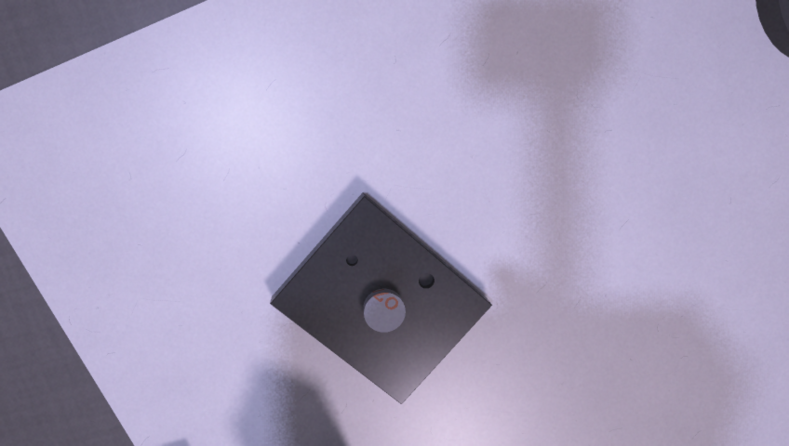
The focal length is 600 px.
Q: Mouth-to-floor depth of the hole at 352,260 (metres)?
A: 0.004
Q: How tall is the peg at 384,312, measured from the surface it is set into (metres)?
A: 0.007
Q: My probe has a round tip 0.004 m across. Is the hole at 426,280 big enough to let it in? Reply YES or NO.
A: YES
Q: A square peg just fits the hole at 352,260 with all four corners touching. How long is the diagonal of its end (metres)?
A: 0.006
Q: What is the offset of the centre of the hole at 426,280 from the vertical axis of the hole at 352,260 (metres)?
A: 0.042
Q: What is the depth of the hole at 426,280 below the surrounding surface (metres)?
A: 0.005
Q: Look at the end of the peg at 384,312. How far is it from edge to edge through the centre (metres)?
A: 0.022
